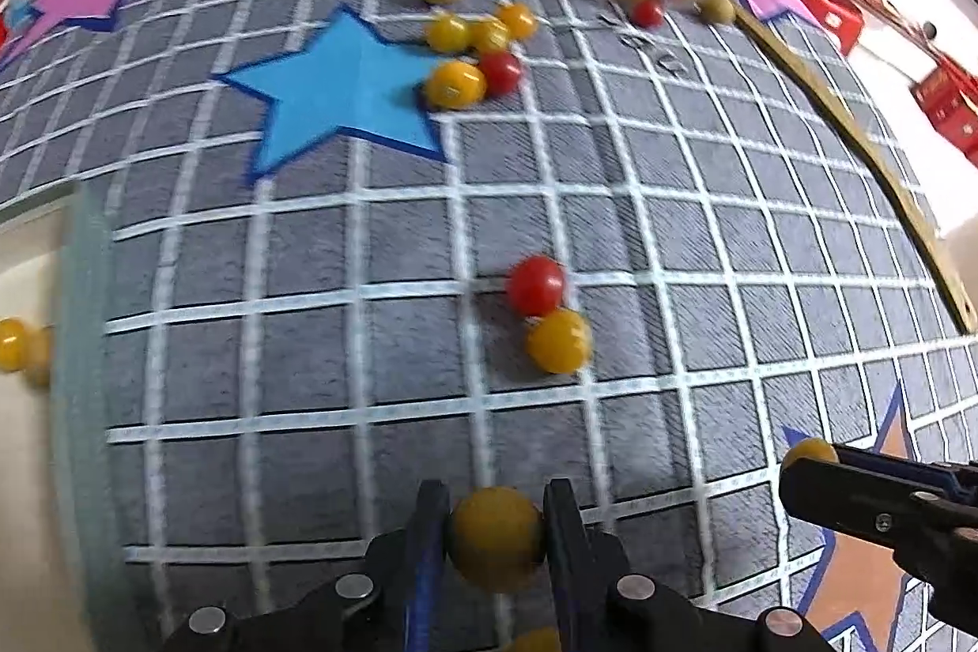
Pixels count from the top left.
Q: Going by the image alone, is the red fruit at (533, 287) on the right or the left of the blue star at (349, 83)?
A: Right.
Q: Which way, up or down in the image, would the blue star have to slide to end up at the red fruit at (533, 287)?
A: Down.
Q: From the blue star, which vertical direction in the image leads to the grey grid cloth at (314, 344)? Say up or down.
A: Down.
Q: The grey grid cloth at (314, 344): which way does the red fruit at (533, 287) have to move to get there, right or left?
A: Left.
